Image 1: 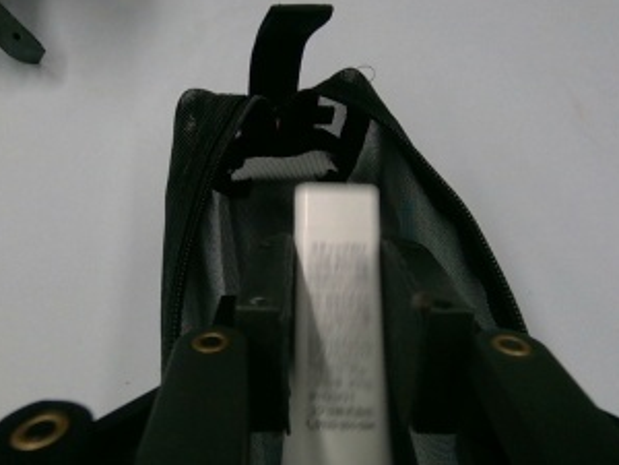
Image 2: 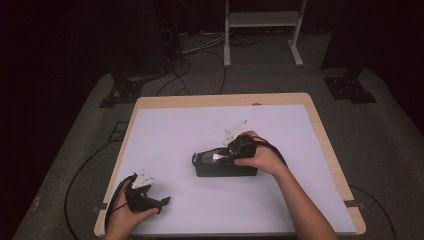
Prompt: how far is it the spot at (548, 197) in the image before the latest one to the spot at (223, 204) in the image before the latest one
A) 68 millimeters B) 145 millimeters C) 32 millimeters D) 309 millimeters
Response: B)

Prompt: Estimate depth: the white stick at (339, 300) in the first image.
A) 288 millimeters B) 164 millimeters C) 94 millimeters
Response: C)

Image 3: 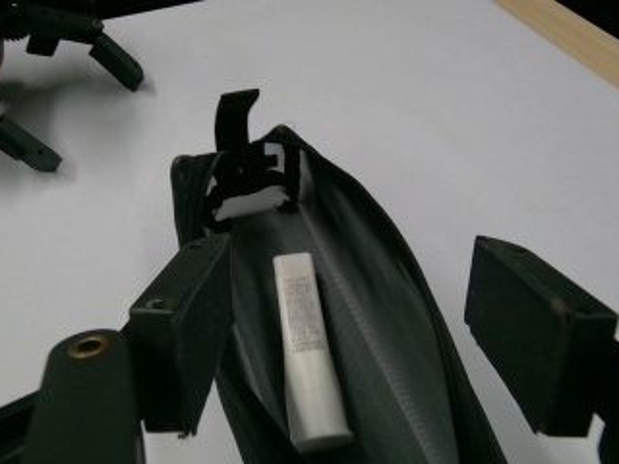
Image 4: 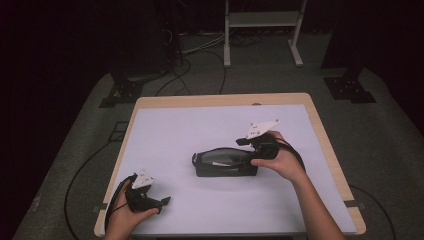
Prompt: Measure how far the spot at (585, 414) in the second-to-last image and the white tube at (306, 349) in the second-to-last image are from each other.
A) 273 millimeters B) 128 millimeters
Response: B)

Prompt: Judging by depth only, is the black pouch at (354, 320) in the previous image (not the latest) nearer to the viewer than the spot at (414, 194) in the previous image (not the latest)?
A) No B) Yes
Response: B)

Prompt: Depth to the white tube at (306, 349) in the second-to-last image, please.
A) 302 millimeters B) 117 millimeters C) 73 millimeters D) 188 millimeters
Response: D)

